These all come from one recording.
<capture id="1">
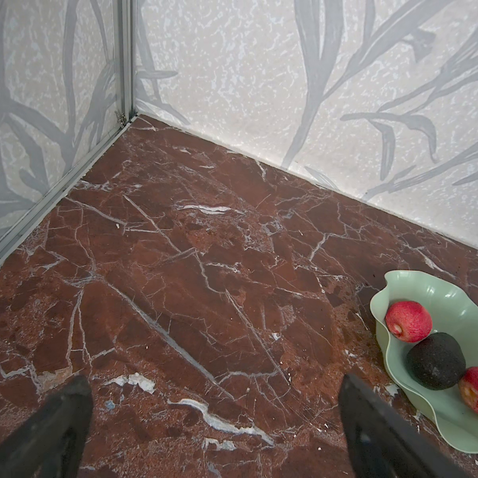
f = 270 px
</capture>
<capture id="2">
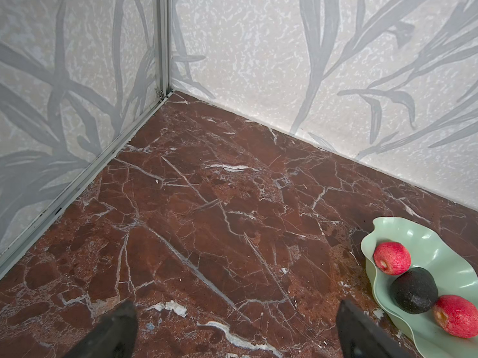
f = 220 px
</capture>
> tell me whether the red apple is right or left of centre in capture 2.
Right.
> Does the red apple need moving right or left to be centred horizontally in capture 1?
Left.
